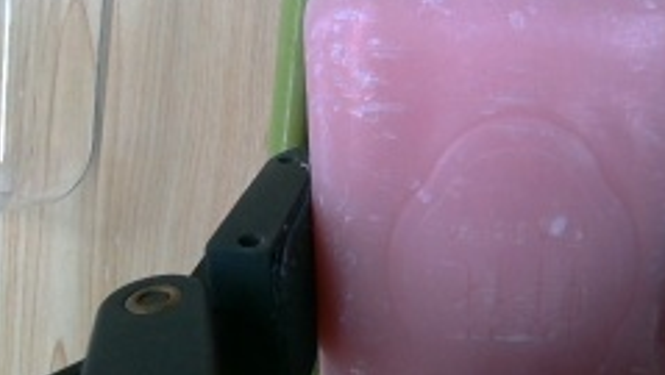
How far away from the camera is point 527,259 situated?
0.077m

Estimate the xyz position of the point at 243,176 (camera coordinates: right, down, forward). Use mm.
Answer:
(-22, -3, 160)

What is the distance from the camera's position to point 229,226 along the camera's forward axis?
8.1 cm

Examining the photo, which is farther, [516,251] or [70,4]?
[70,4]

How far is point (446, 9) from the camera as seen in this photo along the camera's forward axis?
0.073 m

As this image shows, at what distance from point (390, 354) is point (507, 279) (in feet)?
0.067

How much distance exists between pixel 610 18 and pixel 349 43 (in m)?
0.033

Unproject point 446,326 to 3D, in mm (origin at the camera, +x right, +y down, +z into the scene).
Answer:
(16, 19, 82)

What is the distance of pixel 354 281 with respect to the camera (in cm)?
8.5

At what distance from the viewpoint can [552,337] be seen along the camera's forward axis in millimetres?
80

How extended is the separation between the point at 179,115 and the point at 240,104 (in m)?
0.018

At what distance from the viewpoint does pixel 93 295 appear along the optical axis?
185 mm

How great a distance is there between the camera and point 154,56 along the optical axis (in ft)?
0.541

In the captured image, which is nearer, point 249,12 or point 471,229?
point 471,229

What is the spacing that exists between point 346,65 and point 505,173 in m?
0.024

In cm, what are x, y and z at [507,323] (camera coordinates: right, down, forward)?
(2.4, 1.9, 8.0)

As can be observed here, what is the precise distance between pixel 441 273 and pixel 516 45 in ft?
0.103

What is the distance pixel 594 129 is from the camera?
72 millimetres

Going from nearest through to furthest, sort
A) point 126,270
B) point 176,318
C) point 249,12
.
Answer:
point 176,318 < point 249,12 < point 126,270

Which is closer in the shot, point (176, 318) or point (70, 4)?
point (176, 318)

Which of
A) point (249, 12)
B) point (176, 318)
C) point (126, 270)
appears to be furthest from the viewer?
point (126, 270)

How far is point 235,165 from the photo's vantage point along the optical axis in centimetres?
16.1
